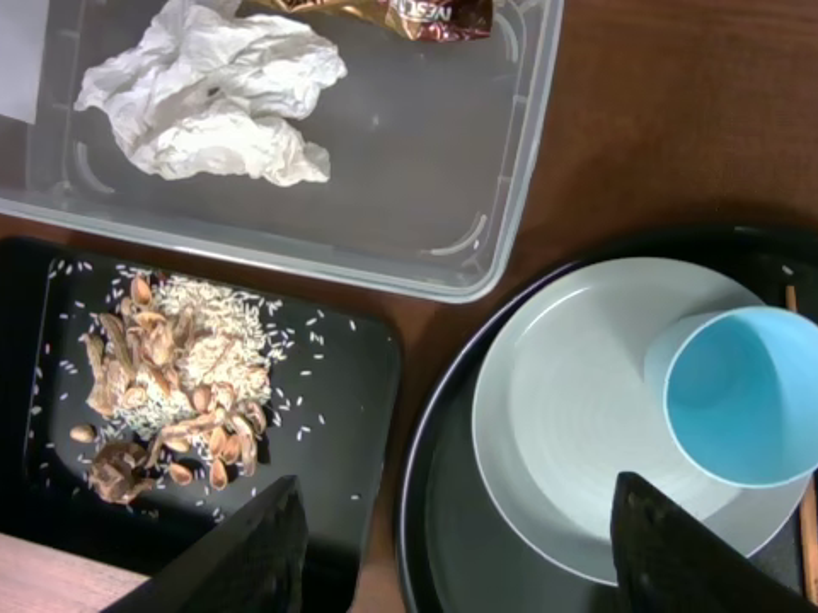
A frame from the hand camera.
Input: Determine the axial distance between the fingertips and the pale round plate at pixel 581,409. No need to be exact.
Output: ~201 mm.
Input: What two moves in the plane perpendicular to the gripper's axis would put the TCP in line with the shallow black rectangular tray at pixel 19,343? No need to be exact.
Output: 295 mm to the left; 110 mm down.
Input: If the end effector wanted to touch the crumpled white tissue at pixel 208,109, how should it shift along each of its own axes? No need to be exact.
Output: 140 mm to the left; 37 mm up; 250 mm forward.
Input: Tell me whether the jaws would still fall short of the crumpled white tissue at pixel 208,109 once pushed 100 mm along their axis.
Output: Yes.
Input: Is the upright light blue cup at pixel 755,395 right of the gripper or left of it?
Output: Right.
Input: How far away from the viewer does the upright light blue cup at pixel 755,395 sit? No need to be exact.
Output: ~295 mm.
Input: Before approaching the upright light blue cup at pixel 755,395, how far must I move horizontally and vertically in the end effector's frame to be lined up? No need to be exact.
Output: 157 mm to the right; 100 mm down.
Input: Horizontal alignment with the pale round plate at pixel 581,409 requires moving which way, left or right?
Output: Right.
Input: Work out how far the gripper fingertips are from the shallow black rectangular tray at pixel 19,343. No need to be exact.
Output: ~400 mm.
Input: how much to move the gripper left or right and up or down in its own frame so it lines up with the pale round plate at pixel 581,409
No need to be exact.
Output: 72 mm to the right; 128 mm down.
